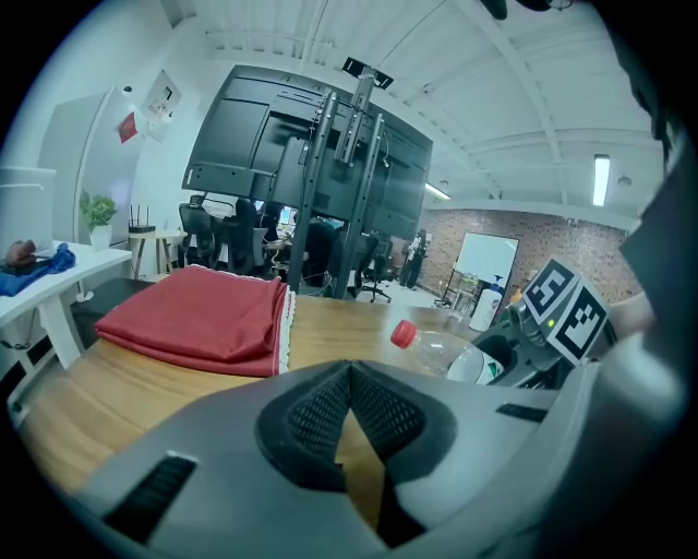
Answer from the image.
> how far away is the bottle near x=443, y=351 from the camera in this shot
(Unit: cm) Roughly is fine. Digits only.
16
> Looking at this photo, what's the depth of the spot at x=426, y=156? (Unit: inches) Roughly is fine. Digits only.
33
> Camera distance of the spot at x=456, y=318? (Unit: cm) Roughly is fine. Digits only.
57
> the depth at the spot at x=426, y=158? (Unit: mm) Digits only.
848
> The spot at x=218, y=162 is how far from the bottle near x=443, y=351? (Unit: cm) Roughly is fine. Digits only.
92
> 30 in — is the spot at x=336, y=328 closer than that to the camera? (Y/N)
Y
